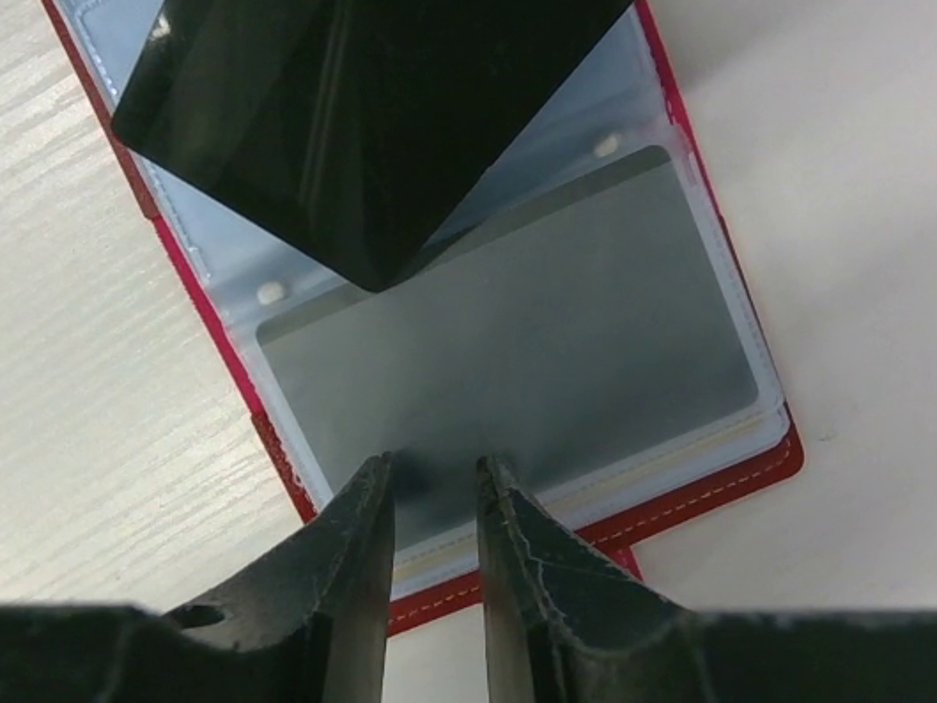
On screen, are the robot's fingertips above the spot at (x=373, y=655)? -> Yes
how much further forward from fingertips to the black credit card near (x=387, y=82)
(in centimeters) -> About 2.8 cm
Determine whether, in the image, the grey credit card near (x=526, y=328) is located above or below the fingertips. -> Above
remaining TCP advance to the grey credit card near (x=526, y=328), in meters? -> About 0.019 m
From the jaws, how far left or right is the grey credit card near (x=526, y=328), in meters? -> Right by 0.018 m
